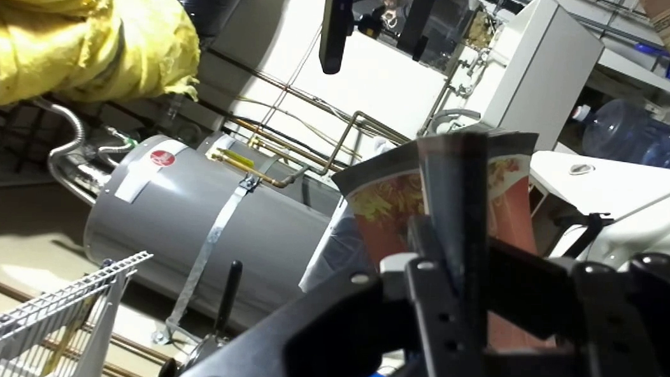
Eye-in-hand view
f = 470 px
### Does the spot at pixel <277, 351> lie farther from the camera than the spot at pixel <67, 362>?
no

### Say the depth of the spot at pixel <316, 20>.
approximately 2435mm

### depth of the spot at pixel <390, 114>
approximately 2440mm

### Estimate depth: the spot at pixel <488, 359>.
approximately 89mm

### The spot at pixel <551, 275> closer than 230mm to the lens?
yes

